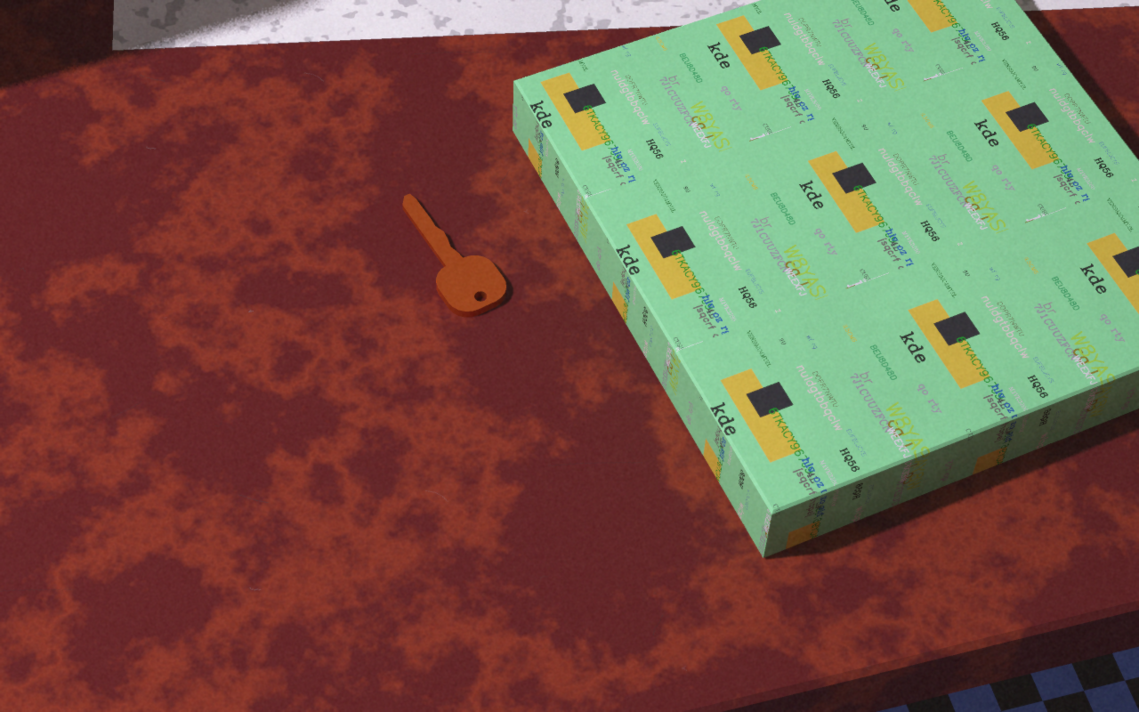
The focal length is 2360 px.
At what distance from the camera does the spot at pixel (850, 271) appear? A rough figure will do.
Around 28 inches
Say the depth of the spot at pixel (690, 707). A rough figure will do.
Around 26 inches
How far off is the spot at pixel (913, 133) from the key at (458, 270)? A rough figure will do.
Around 6 inches
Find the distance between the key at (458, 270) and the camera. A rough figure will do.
Around 29 inches
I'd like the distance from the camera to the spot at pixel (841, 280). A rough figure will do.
Around 28 inches
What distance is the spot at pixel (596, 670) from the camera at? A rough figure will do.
Around 26 inches
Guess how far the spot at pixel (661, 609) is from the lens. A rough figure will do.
Around 27 inches
